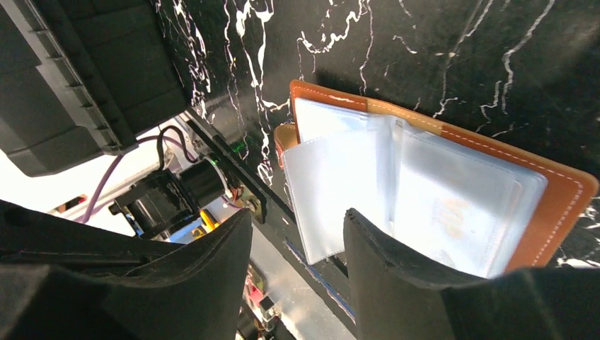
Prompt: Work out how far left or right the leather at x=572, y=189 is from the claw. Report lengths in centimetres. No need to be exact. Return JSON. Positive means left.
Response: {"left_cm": -10}

